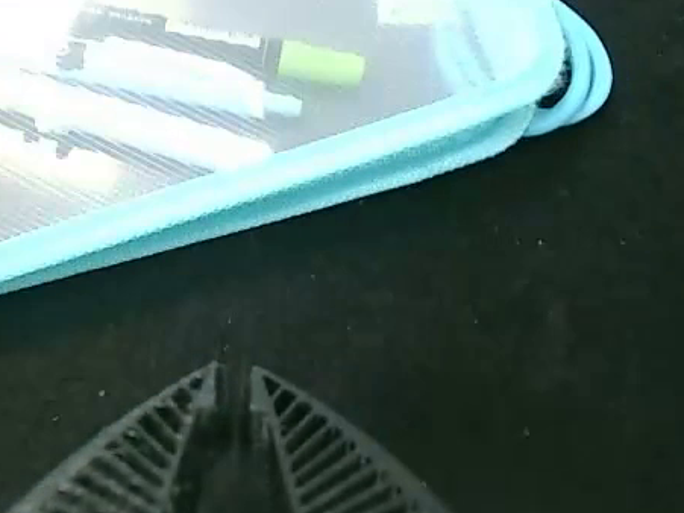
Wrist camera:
Estimate the true distance between point (167, 448) and point (646, 413). (in mm) Answer: 139
Along the viewing direction, how far away is the pouch at (255, 179), in mm? Answer: 184
Am I right that point (167, 448) is closer to the camera than point (455, 436), or not? (Y/N) Answer: Y
How far is the pouch at (255, 179) from point (426, 37), in mm? Answer: 80
